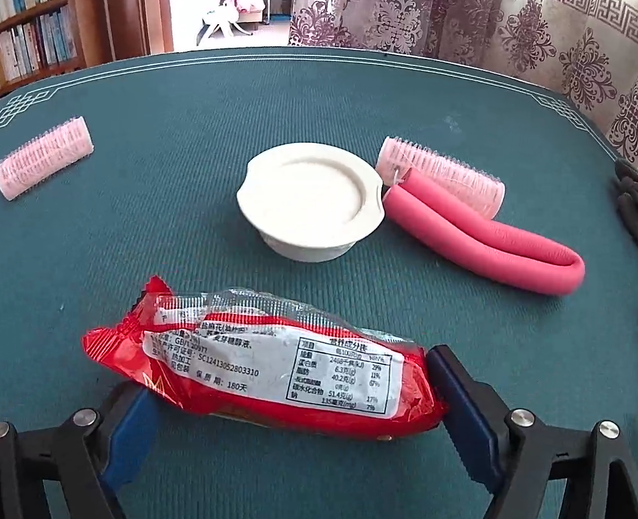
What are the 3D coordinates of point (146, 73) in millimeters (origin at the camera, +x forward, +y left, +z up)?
(255, 162, 177)

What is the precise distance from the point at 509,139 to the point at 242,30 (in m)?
3.582

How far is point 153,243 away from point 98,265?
0.030 m

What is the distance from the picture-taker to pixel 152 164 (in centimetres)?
17.9

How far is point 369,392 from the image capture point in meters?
0.086

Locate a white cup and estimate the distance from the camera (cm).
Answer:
[310, 200], 14.6 cm

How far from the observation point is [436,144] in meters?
0.219

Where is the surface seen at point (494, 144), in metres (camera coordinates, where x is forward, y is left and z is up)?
(0.233, -0.142, 0.090)

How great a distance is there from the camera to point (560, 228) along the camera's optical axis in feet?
0.607

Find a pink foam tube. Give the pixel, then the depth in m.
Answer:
[480, 236], 0.152 m

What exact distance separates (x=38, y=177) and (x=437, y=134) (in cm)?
27.9

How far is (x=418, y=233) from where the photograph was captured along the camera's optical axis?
0.149 meters

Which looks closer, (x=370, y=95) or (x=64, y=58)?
(x=370, y=95)

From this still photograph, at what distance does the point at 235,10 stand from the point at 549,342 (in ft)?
12.400

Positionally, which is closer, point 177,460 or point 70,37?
point 177,460

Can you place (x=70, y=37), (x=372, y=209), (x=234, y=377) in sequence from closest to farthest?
1. (x=234, y=377)
2. (x=372, y=209)
3. (x=70, y=37)

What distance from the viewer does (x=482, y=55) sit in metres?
0.382

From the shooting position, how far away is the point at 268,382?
83 millimetres

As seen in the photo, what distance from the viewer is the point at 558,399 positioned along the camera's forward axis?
0.117 metres
